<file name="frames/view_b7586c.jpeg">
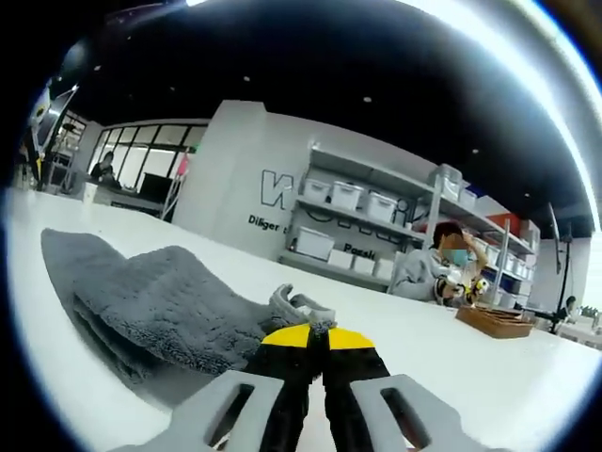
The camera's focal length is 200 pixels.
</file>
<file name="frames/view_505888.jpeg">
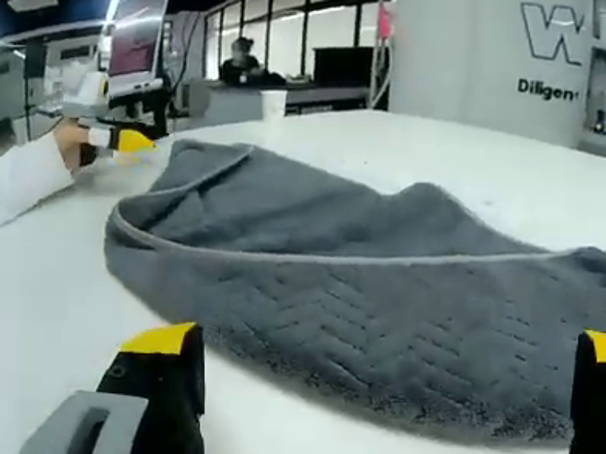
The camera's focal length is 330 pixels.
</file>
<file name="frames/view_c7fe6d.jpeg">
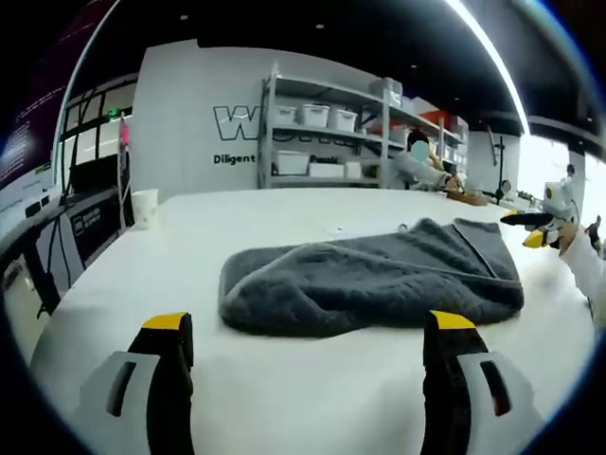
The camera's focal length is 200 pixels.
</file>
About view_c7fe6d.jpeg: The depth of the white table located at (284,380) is 0.11 meters.
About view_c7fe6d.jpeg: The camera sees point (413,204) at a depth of 0.76 meters.
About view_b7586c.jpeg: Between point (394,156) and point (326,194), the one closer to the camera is point (326,194).
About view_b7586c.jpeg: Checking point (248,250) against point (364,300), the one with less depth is point (364,300).
